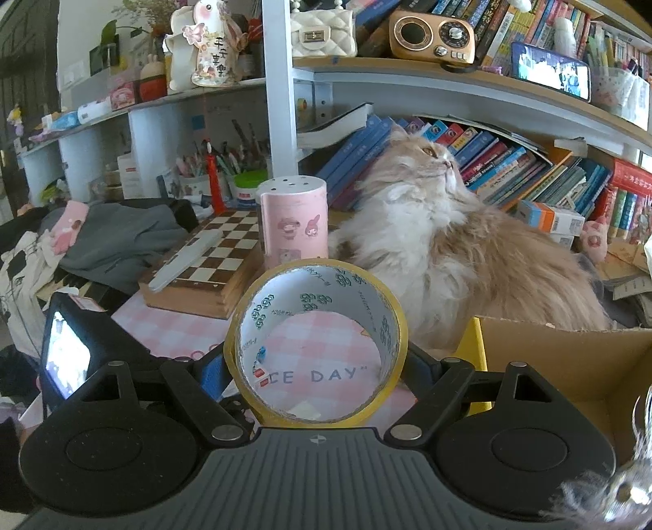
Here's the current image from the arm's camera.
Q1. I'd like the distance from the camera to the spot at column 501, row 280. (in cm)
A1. 28.3 cm from the camera.

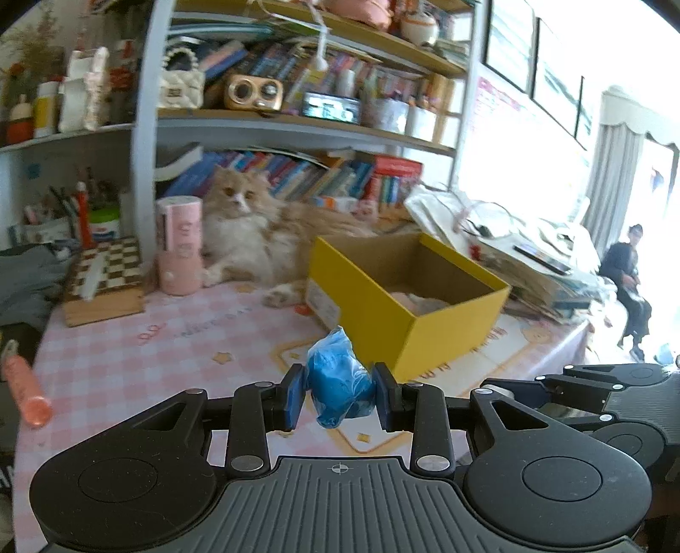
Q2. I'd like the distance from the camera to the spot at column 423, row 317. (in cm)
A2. 33.1 cm from the camera.

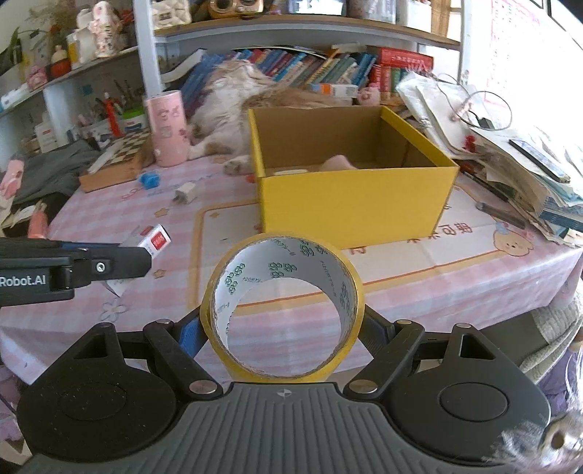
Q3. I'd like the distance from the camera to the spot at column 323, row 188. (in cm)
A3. 26.3 cm from the camera.

